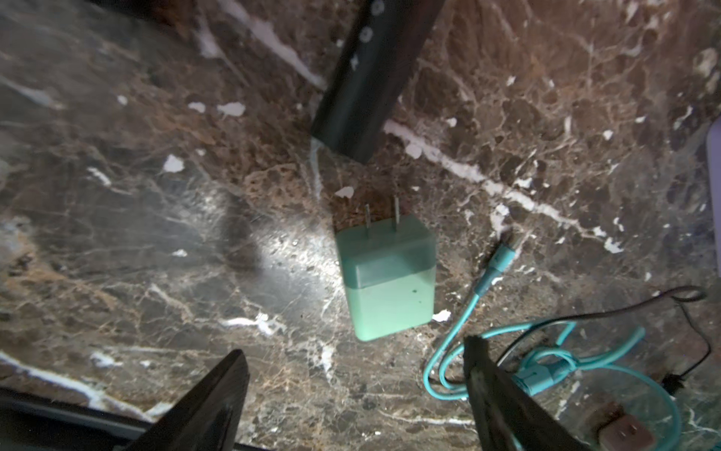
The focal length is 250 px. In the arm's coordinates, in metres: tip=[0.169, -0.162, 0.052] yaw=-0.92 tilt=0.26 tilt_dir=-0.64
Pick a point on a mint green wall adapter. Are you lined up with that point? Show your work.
Mint green wall adapter: at (386, 281)
Where the gripper would land: (334, 287)
Offset right in the picture ≈ 0.018 m
Offset up in the picture ≈ 0.020 m
Picture right, in the arm's axes = (cos(yaw), sin(yaw)) = (cos(-0.92), sin(-0.92)) = (0.606, -0.796)
Picture up, in the arm's axes = (-sin(yaw), cos(yaw)) = (0.796, 0.606)
Move = offset right × picture right + offset up × picture up = 0.018 × (0.606, -0.796) + 0.020 × (0.796, 0.606) = (0.027, -0.002) m
Goal = tip + move = (0.169, -0.162) + (0.027, -0.002) = (0.196, -0.164) m
Length of the move = √(0.027² + (-0.002)²) = 0.027 m
Lined up (within 0.02 m)? 0.027 ≥ 0.02, so no
